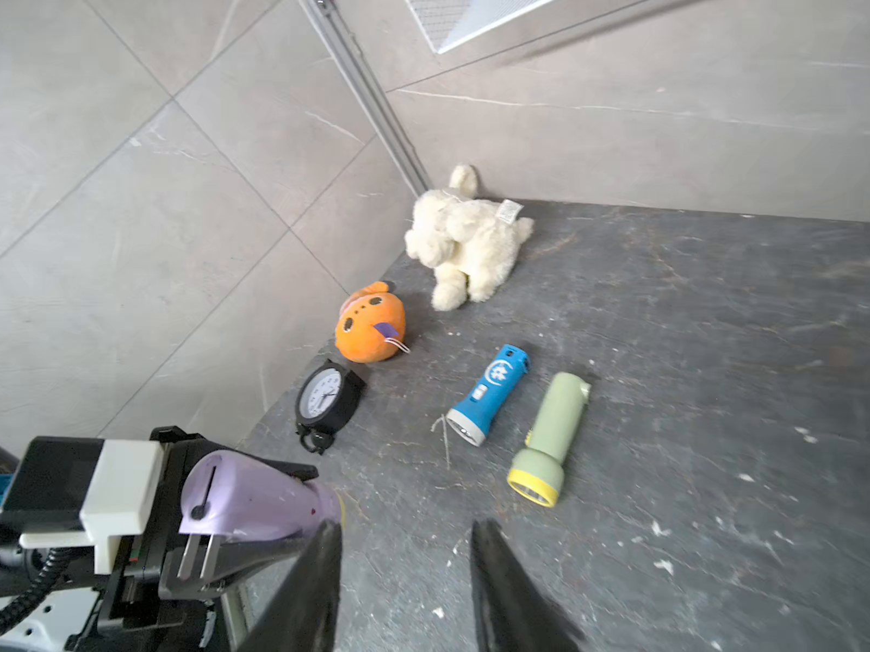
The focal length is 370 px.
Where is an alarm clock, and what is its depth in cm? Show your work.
Position in the image: (329, 395)
Endpoints: (299, 440), (348, 369)
Span in the image = √((348 - 299)² + (440 - 369)²) = 86 px
Real span ≈ 14.3 cm
Distance from the camera = focal length × real span / span in the image = 370 × 14.3 / 86 = 61.5 cm
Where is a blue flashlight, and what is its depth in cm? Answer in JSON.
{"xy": [470, 417], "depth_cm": 39.5}
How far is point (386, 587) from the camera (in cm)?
38.6
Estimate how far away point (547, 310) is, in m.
0.475
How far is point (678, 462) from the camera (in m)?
0.309
